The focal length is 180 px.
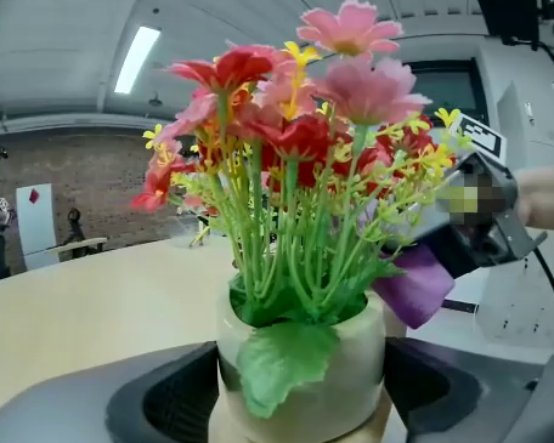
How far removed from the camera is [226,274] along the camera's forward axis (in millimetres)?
375

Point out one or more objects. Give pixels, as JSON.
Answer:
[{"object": "cream flower pot", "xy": [332, 357]}]

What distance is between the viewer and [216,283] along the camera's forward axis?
332mm

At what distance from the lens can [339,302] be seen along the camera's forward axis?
87 millimetres

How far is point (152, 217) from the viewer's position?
3435 mm

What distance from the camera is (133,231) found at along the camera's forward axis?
3139 mm

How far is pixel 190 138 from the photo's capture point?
12.899 feet

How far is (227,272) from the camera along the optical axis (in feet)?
1.276
